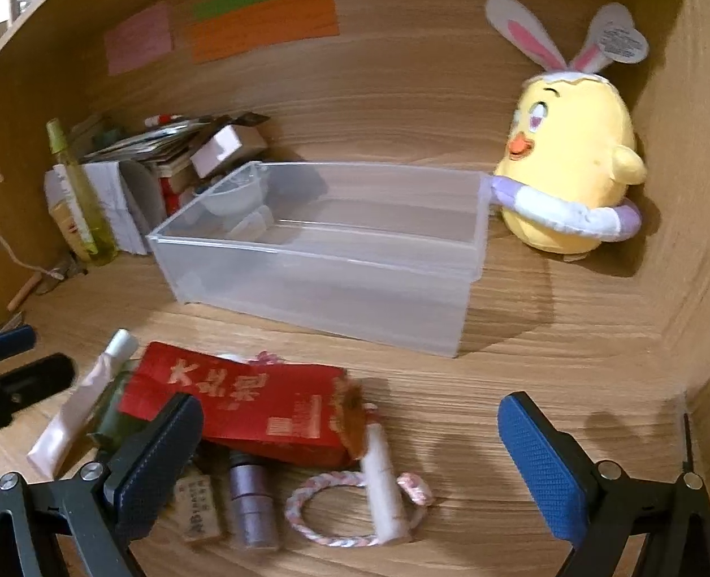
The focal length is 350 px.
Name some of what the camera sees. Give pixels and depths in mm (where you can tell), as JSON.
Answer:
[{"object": "white stick", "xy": [385, 483], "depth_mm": 149}, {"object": "purple lipstick", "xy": [252, 506], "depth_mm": 142}, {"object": "empty clear plastic bin", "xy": [334, 262]}, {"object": "red packet", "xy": [243, 404], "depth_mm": 173}, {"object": "braided bracelet", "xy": [328, 514]}, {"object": "pink tube", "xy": [74, 415], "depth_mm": 183}]

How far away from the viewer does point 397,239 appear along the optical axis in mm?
351

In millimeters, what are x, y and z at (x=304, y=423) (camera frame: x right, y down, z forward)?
(-25, 67, 164)

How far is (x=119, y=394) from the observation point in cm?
17.8

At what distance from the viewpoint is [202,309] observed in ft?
0.98

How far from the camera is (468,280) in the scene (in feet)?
0.59

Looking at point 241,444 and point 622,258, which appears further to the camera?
point 622,258

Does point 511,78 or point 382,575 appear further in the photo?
point 511,78

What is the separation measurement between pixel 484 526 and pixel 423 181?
0.936 feet

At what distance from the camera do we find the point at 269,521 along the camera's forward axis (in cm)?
14.0

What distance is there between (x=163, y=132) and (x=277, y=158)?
0.16m

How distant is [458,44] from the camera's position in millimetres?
308

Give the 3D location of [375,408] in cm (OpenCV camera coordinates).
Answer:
(1.2, 6.9, 19.3)

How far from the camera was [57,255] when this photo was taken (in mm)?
425

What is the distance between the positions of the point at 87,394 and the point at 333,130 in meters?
0.39

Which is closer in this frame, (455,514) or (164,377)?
(455,514)

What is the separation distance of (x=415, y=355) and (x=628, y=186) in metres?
0.26

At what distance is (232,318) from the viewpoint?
0.28 m
